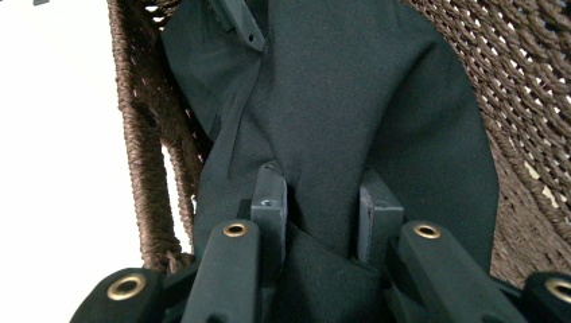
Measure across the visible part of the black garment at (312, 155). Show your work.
Real size ≈ 13.0 cm
Edges: (204, 172), (482, 129)
Size in the image = √((482 - 204)² + (172 - 129)²) = 281 px
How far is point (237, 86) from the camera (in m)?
0.168
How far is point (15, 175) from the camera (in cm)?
29.6
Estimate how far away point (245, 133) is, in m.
0.126
